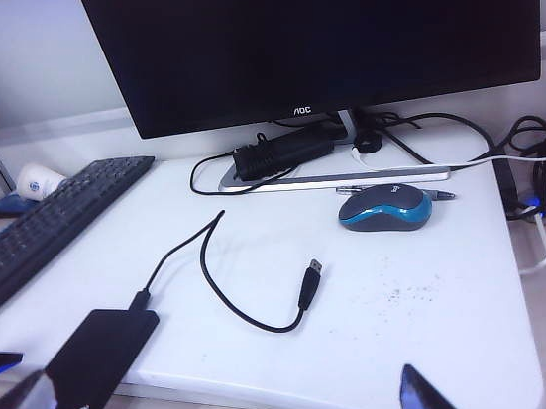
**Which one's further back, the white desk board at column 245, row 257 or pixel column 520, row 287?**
That would be the white desk board at column 245, row 257.

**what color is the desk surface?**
White

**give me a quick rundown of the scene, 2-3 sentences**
A computer workstation with an AOC monitor at the back, a black keyboard on the left and a blue and black mouse on the right. A flat black box with a USB cable attached sits at the front left, its plug lying loose near the middle. There's also a pen behind the mouse, a white cylindrical item by the keyboard, and a tangle of cables at the right edge.

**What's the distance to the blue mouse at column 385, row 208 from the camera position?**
I'd estimate 46.0 cm.

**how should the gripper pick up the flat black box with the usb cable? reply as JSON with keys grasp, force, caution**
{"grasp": "pinch across the two long sides of the case, away from the cable end", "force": "gentle but firm", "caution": "don't pull on the cable or drop it, and keep the trailing lead from snagging"}

